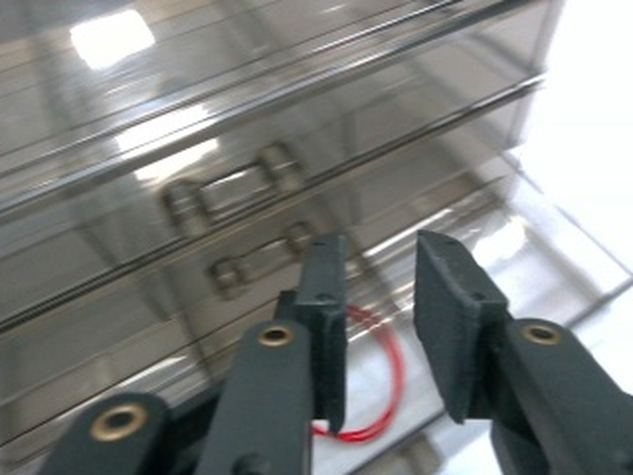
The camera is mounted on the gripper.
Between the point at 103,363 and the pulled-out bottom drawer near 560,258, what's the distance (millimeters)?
193 mm
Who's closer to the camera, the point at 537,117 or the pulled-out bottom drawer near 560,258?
The pulled-out bottom drawer near 560,258
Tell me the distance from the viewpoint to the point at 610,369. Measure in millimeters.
152 mm
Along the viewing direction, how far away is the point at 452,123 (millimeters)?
141 mm
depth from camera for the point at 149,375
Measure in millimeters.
169 mm
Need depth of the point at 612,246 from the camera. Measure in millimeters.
181 mm
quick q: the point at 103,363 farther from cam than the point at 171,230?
Yes
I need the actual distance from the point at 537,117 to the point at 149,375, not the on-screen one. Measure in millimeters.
233 mm
